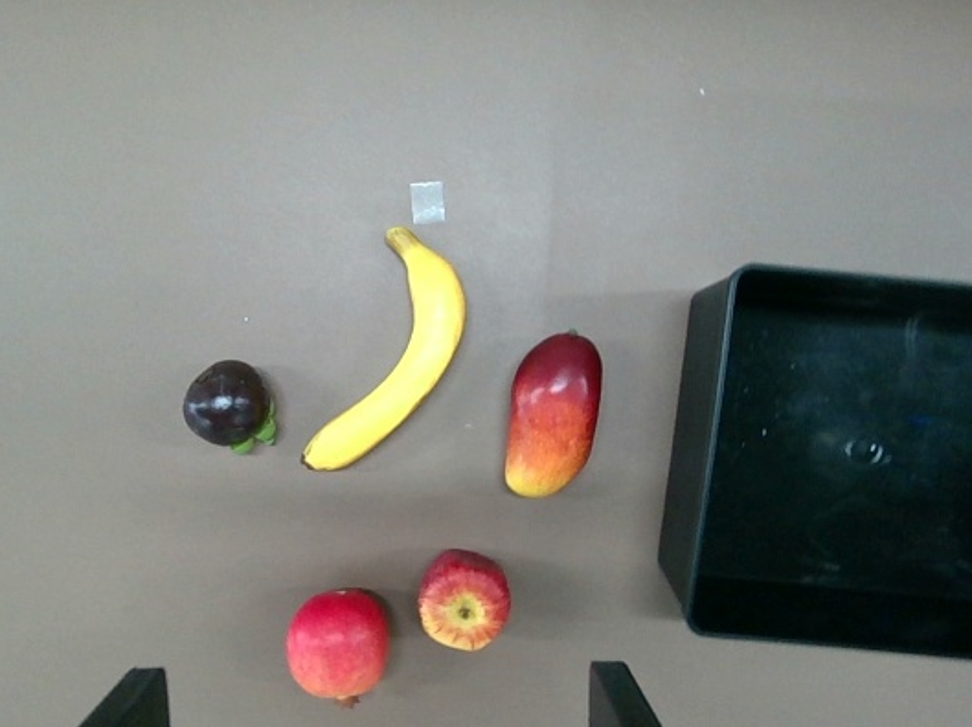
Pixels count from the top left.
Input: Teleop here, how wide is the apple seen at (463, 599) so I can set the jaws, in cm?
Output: That'd be about 6.5 cm.
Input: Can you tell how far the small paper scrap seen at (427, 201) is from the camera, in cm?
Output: Approximately 53.0 cm.
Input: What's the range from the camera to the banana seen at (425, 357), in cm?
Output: Roughly 51.1 cm.
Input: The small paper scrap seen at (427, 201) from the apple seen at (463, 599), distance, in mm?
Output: Looks like 292 mm.
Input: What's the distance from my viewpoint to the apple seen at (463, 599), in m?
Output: The apple seen at (463, 599) sits about 0.499 m away.
